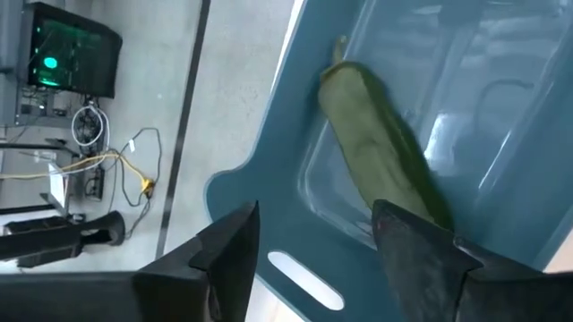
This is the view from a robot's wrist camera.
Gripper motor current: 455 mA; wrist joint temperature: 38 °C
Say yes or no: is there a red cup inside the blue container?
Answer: No, there isn't
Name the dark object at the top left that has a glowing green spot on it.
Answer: A monitor or screen
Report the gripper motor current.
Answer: The gripper motor current is 455 mA.
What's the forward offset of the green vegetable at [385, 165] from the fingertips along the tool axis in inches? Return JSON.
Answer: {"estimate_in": 1.9}
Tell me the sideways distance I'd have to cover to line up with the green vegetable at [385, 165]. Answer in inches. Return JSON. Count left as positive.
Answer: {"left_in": -1.6}
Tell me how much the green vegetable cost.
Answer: I can't tell its price from the photo.
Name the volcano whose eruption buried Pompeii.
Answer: Mount Vesuvius
